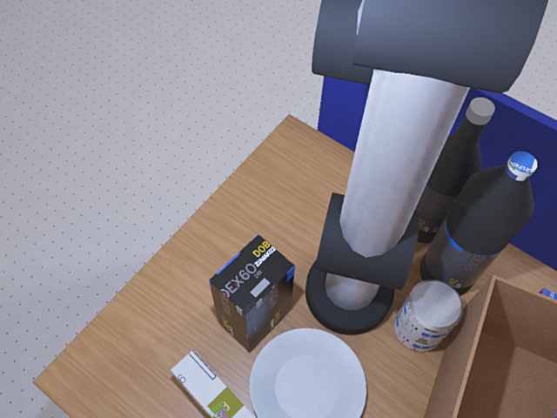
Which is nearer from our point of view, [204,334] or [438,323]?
[438,323]

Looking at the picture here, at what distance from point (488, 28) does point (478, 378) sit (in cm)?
60.3

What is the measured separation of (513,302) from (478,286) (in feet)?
0.489

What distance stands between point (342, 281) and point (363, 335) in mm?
137

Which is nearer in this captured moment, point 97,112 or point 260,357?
point 260,357

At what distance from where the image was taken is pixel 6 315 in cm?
158.0

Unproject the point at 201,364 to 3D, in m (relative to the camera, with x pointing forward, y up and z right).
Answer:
(0.767, -0.216, -0.107)

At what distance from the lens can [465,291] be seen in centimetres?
86.0

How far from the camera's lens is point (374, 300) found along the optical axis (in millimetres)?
831

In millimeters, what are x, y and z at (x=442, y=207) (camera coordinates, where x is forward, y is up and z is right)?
(818, 2, 244)

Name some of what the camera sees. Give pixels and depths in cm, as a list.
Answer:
- bottle [452,169]: 74.9 cm
- can [428,315]: 74.2 cm

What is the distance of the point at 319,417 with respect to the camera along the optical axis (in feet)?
2.544

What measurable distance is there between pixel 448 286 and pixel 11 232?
56.27 inches

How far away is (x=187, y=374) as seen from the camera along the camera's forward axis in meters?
0.760

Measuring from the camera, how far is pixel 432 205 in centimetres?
82.2

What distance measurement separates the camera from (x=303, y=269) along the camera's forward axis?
893 mm

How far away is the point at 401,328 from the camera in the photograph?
0.805m

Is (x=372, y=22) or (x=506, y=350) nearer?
(x=372, y=22)
